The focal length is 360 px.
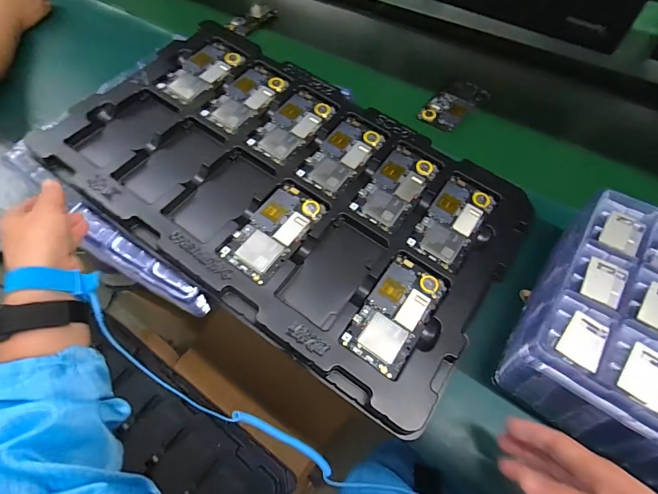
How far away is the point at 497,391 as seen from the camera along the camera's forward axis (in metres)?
0.375

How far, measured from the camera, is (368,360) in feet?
1.224

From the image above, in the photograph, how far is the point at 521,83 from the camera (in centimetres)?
80.0

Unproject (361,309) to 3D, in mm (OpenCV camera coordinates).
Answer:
(36, 68, 395)

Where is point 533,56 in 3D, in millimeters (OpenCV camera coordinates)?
(429, -401, 761)

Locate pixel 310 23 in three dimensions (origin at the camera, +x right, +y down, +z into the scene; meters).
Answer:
(-0.044, -0.541, 0.878)

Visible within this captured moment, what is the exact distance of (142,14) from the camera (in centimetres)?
91.8

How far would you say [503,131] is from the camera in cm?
66.1

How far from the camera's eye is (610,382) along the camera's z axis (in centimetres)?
27.9

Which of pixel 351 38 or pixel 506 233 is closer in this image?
pixel 506 233

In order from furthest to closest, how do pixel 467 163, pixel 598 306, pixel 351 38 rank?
pixel 351 38
pixel 467 163
pixel 598 306

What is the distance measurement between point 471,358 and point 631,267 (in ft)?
0.555

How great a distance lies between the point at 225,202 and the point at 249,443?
43.5 cm

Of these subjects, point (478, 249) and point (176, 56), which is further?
point (176, 56)

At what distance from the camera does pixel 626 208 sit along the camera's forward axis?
0.366 metres

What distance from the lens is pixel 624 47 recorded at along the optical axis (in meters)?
0.785

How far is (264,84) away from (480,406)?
503 millimetres

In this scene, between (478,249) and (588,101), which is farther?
(588,101)

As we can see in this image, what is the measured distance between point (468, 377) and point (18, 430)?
38.4 centimetres

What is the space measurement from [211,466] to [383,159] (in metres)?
0.568

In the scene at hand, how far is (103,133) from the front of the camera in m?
0.481

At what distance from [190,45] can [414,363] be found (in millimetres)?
556

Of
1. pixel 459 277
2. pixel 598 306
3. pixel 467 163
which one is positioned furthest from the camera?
pixel 467 163
